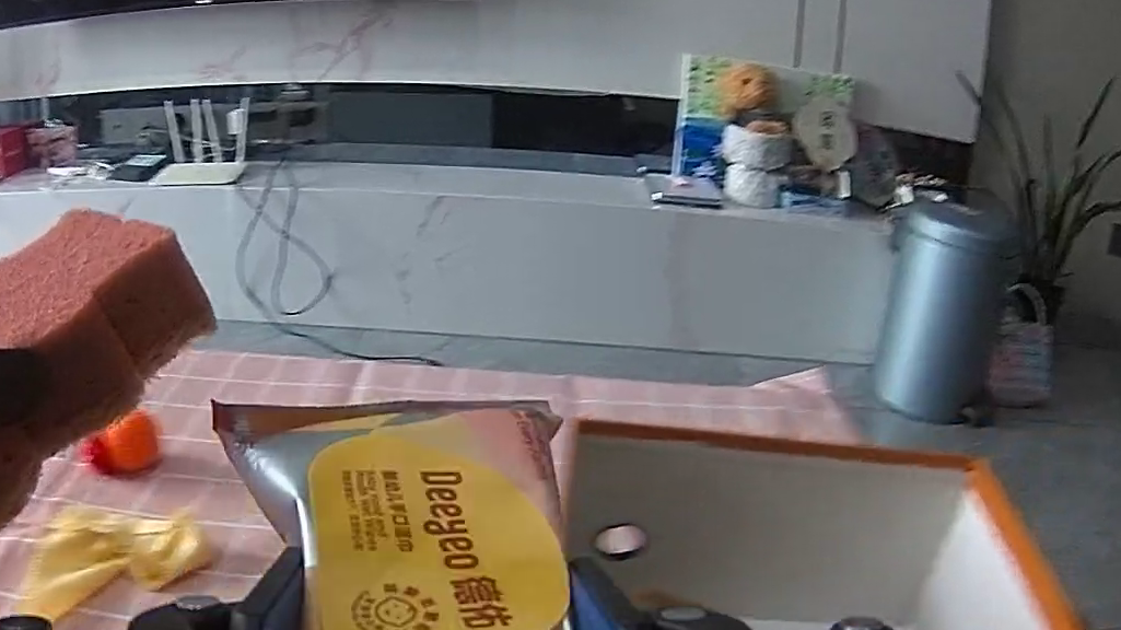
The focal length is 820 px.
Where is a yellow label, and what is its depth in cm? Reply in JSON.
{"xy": [430, 561], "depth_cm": 13.9}
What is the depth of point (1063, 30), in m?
1.423
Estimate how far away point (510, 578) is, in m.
0.137
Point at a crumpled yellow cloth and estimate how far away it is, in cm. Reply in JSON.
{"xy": [124, 556], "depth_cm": 44.2}
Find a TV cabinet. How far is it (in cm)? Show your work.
Position in the image: (348, 255)
Endpoints: (314, 323), (323, 165)
Apparent size = √((323 − 314)² + (323 − 165)²) = 158 px
True size ≈ 34.3 cm
Distance from the camera = focal length × true size / apparent size = 820 × 34.3 / 158 = 178.0 cm
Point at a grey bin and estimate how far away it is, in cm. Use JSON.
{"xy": [944, 310], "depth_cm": 132.2}
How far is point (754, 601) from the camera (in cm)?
40.2
